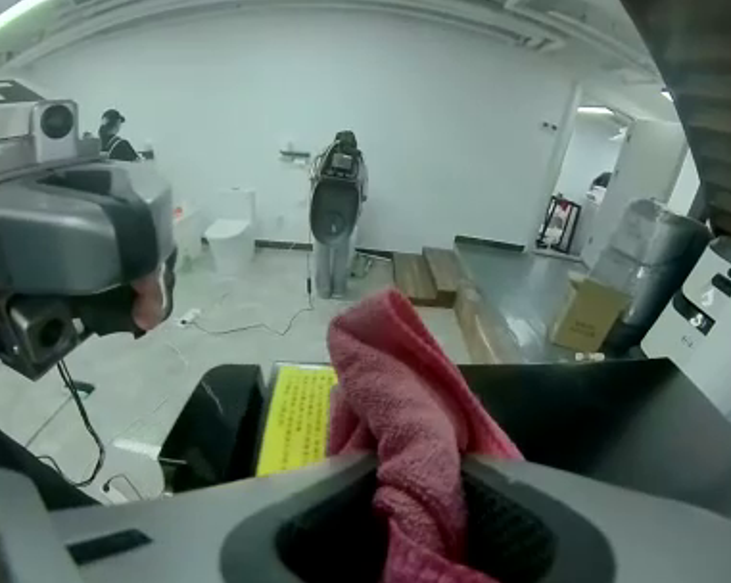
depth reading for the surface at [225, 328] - 2.18 meters
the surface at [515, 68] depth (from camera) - 2.34 meters
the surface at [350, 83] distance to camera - 2.54 meters
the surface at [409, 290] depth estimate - 2.66 meters
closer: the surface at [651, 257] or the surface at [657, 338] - the surface at [657, 338]
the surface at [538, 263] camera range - 3.13 meters
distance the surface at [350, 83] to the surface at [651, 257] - 2.97 meters
